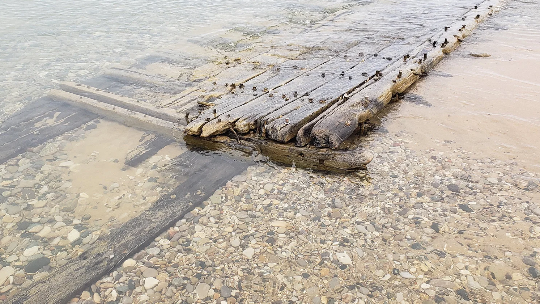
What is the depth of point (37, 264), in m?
4.94
